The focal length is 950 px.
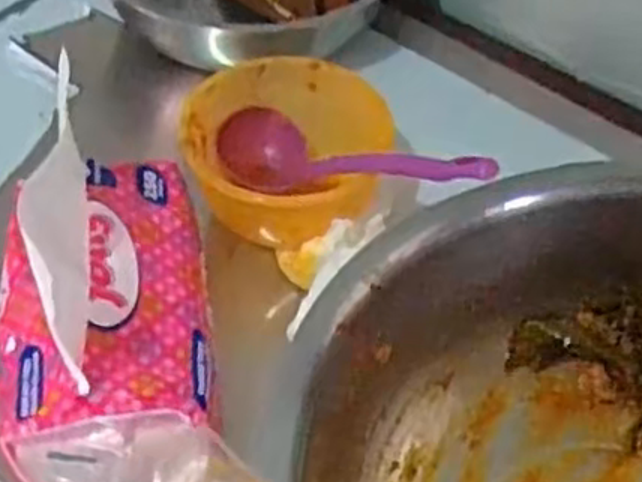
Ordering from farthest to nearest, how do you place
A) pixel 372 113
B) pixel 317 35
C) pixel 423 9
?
1. pixel 423 9
2. pixel 317 35
3. pixel 372 113

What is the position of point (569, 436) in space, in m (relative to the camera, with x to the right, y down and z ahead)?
(0.150, 0.118, 0.566)

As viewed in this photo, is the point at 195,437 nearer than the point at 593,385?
Yes

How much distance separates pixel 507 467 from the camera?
555 millimetres

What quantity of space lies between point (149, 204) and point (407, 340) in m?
0.173

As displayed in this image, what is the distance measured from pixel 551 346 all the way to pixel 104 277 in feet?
0.895

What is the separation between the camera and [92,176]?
56.5 centimetres

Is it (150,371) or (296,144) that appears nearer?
(150,371)

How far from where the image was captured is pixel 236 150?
2.277ft

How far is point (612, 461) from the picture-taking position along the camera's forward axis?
55.7 centimetres

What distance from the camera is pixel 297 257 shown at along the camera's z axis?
0.619 meters

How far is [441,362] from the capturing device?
57.2 cm

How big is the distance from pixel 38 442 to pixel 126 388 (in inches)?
1.94

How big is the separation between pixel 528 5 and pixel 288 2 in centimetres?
21.4

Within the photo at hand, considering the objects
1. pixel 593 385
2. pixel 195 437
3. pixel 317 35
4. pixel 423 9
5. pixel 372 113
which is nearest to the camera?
pixel 195 437

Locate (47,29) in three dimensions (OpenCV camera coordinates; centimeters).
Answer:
(-22.3, -17.2, 78.3)

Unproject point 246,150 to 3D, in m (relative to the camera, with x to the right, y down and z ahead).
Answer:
(-0.054, -0.065, 0.693)

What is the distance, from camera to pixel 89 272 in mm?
504

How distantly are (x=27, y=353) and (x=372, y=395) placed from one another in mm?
190

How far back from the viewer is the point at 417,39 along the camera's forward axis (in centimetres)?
79.0

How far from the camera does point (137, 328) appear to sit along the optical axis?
50.0 centimetres

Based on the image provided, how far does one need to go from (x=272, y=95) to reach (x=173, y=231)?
0.163 m

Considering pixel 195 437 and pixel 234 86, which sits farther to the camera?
pixel 234 86
